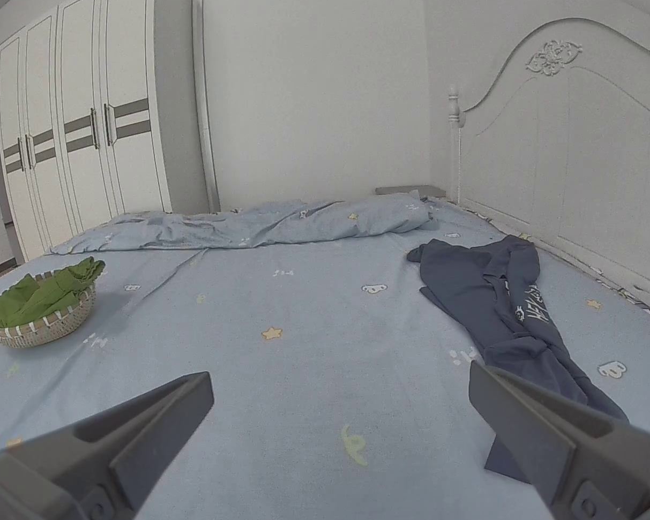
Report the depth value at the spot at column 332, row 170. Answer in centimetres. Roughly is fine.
183
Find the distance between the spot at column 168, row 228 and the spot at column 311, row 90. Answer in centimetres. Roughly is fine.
130
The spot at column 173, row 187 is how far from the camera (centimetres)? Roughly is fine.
144
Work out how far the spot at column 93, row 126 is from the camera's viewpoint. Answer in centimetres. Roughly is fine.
123
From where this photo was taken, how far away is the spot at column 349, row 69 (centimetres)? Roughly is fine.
158
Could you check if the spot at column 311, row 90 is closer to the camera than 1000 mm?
no
